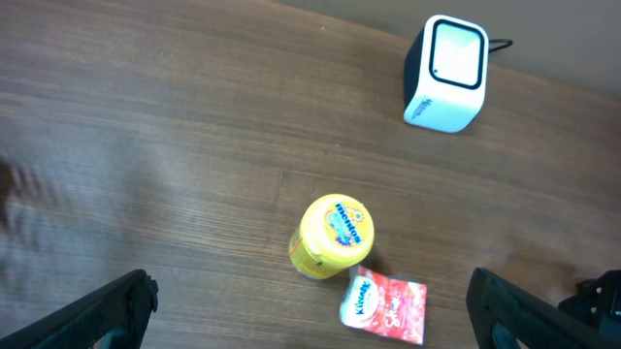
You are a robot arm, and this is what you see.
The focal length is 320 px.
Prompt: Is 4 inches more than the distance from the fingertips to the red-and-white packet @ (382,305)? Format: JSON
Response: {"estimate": false}

